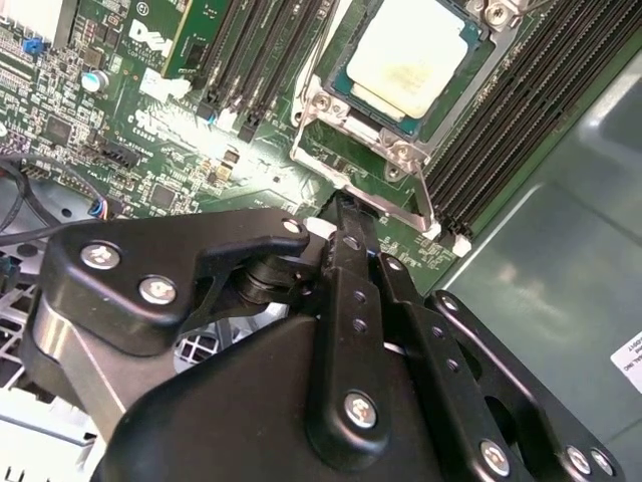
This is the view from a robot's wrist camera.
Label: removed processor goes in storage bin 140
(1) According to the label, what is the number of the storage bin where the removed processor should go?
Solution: Bin 140
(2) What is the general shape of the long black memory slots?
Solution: They are long, narrow, straight strips.
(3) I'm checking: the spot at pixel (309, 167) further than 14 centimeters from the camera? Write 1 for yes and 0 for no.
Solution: 1
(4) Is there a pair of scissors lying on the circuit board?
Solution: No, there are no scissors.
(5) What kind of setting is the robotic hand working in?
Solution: It is working inside an open computer case, over a green circuit board.
